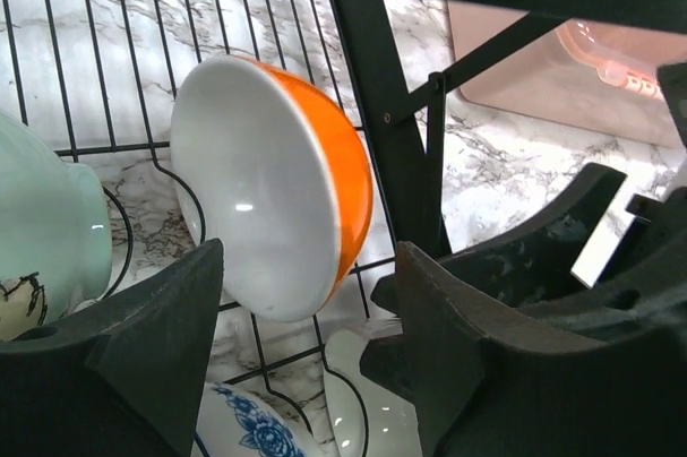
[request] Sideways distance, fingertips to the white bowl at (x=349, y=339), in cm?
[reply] 1.8 cm to the right.
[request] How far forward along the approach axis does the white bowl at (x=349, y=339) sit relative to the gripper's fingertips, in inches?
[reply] 0.4 in.
